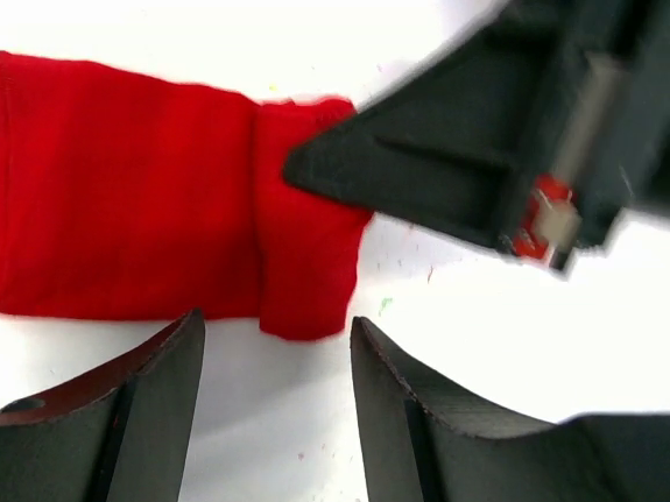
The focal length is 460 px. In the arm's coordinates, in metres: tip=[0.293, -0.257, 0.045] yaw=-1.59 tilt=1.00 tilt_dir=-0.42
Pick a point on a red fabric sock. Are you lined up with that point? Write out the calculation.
Red fabric sock: at (96, 191)
Where the gripper would land if lowered straight down: (238, 316)
Offset right in the image ≈ -0.052 m
Offset up in the image ≈ 0.042 m
Image right, in the arm's axes = (cos(yaw), sin(yaw)) = (cos(-1.59), sin(-1.59)) = (-0.019, -1.000)
Image up, in the arm's axes = (-sin(yaw), cos(yaw)) = (1.000, -0.019)
Move = offset right × image right + offset up × image up = -0.052 × (-0.019, -1.000) + 0.042 × (1.000, -0.019) = (0.043, 0.051) m
Goal = tip + move = (0.293, -0.257) + (0.043, 0.051) = (0.336, -0.206) m
Length of the move = √(0.043² + 0.051²) = 0.067 m
Lined up (within 0.02 m)? 0.067 ≥ 0.02, so no
